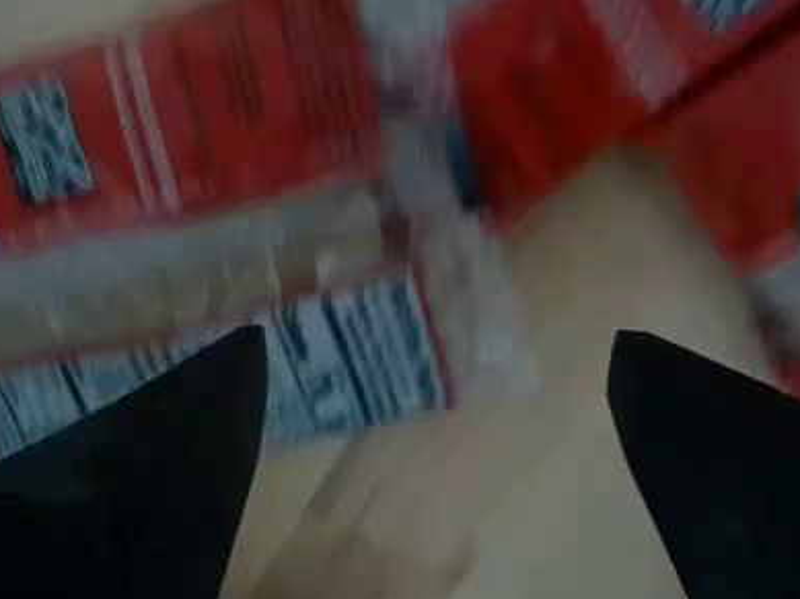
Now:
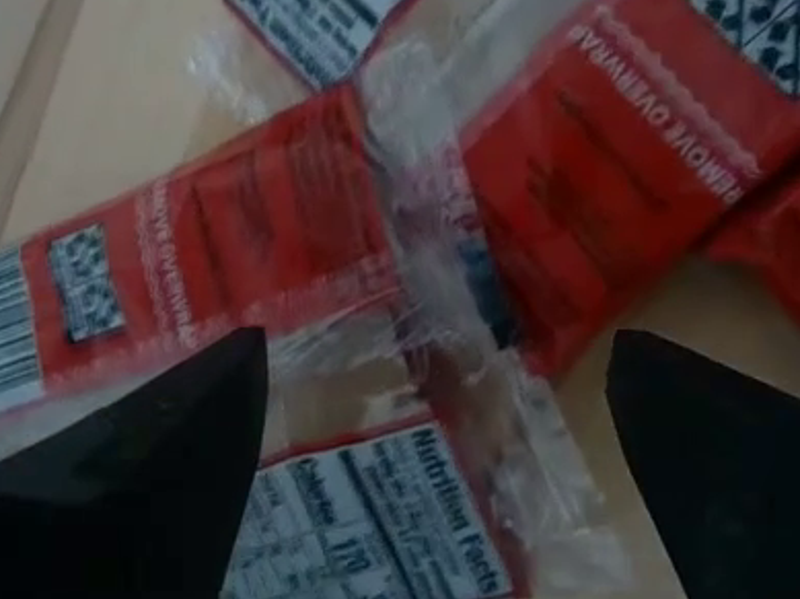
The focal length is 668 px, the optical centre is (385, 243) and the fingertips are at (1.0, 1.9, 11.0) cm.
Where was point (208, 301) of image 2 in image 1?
[194, 165]
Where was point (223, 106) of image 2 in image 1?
out of view
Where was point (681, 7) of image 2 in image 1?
out of view
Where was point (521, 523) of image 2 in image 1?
[459, 353]
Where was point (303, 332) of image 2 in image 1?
[290, 198]
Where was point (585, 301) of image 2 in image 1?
[535, 173]
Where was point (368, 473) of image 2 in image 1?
[345, 320]
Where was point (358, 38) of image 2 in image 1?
out of view
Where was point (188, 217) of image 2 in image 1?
[169, 79]
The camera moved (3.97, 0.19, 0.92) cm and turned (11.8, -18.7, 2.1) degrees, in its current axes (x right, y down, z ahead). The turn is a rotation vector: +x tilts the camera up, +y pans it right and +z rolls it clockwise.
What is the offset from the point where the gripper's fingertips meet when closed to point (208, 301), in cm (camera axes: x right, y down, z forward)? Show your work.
Match in image 1: (194, 165)
Lens distortion: small
Without the rotation = (194, 165) rotated by (-11.8, 18.7, -2.1) degrees = (418, 307)
Shift in x = 418 - 208 = 210 px
Pixels from centre = 418 - 385 = 33 px
Depth = (focal length * move right - pixels from centre * move ahead) / shift = (668 * 3.97 - 33 * 0.92) / 210 = (2651.96 - 30.36) / 210 = 2621.6 / 210 = 12.5 cm
Right of the camera = (x - centre x) * depth / focal length = (208 - 385) * 12.5 / 668 = -3.3 cm
Down from the camera = (y - centre y) * depth / focal length = (301 - 243) * 12.5 / 668 = 1.1 cm
From the fingertips = (right, down, depth) - fingertips = (-3.3, 1.1, 12.5) - (1.0, 1.9, 11.0) = (-4.3, -0.8, 1.5) cm
Between the fingers? no
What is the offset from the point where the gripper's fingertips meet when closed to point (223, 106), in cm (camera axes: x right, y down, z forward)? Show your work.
Match in image 1: out of view, so can't triangulate
Estimated depth ≈ 14.0 cm
Right of the camera = (x - centre x) * depth / focal length = (223 - 385) * 14.0 / 668 = -3.4 cm
Down from the camera = (y - centre y) * depth / focal length = (106 - 243) * 14.0 / 668 = -2.9 cm
From the fingertips = (right, down, depth) - fingertips = (-3.4, -2.9, 14.0) - (1.0, 1.9, 11.0) = (-4.4, -4.8, 3.0) cm
Between the fingers? no
